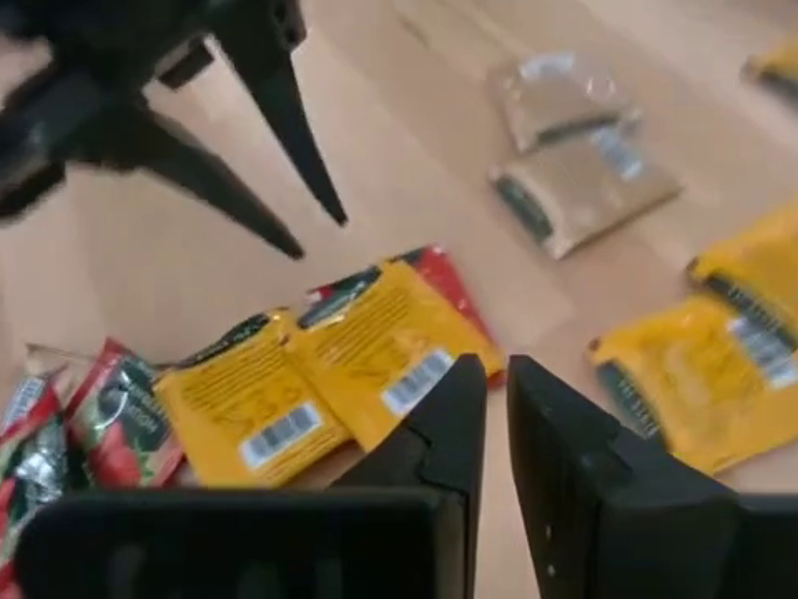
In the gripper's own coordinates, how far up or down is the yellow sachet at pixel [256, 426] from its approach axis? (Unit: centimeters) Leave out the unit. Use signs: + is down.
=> 6.7
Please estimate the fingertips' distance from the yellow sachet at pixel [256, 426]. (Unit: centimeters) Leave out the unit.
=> 13.7
